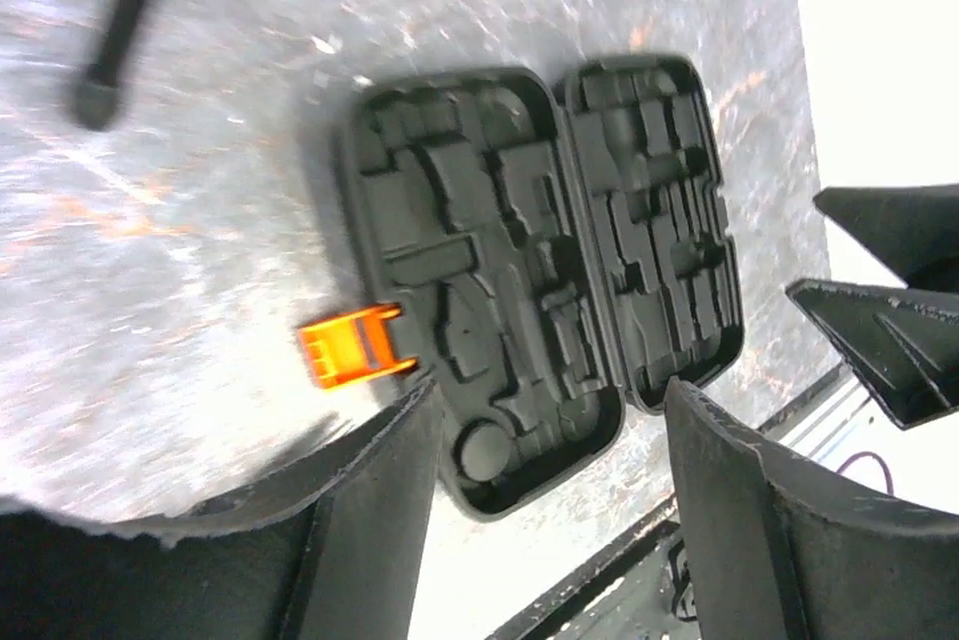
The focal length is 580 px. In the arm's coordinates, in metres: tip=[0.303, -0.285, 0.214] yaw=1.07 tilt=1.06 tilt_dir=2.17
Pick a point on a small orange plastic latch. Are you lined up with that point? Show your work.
Small orange plastic latch: at (346, 346)
Going straight down, the gripper lands at: (326, 362)
Gap right in the picture ≈ 0.009 m
Gap up in the picture ≈ 0.008 m
Picture right, in the arm's axes = (cos(yaw), sin(yaw)) = (cos(1.07), sin(1.07)) = (0.480, 0.877)
Picture up, in the arm's axes = (-sin(yaw), cos(yaw)) = (-0.877, 0.480)
Move = gap right × picture right + gap up × picture up = 0.009 × (0.480, 0.877) + 0.008 × (-0.877, 0.480) = (-0.003, 0.012) m
Target = tip + move = (0.303, -0.285) + (-0.003, 0.012) = (0.300, -0.273) m
Length of the move = √((-0.003)² + 0.012²) = 0.012 m
Lined up (within 0.02 m)? 0.012 < 0.02, so yes
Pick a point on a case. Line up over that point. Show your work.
Case: at (534, 207)
Going straight down, the gripper lands at: (326, 362)
Gap right in the picture ≈ 0.118 m
Gap up in the picture ≈ 0.092 m
Picture right, in the arm's axes = (cos(yaw), sin(yaw)) = (cos(1.07), sin(1.07)) = (0.480, 0.877)
Picture up, in the arm's axes = (-sin(yaw), cos(yaw)) = (-0.877, 0.480)
Move = gap right × picture right + gap up × picture up = 0.118 × (0.480, 0.877) + 0.092 × (-0.877, 0.480) = (-0.024, 0.148) m
Target = tip + move = (0.303, -0.285) + (-0.024, 0.148) = (0.279, -0.137) m
Length of the move = √((-0.024)² + 0.148²) = 0.150 m
Lined up before moving (within 0.02 m)? 0.150 ≥ 0.02, so no
